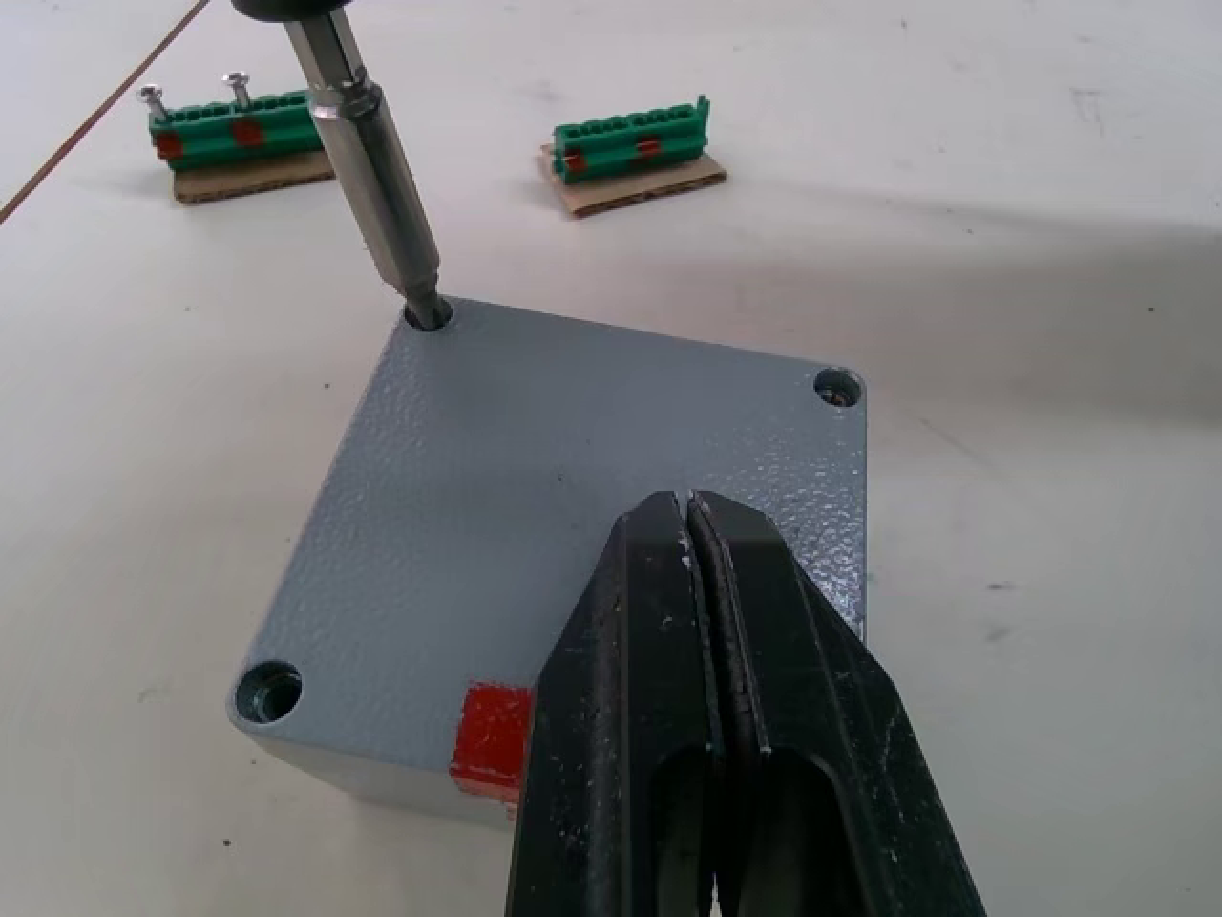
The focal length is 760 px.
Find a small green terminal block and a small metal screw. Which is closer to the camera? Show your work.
Small green terminal block: at (621, 144), depth ≈ 21.9 cm
Small metal screw: at (239, 77), depth ≈ 19.7 cm
Comparison: 19.7 < 21.9
Closer: small metal screw
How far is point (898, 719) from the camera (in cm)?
6.3
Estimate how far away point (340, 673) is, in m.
0.092
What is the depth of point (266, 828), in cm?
12.8
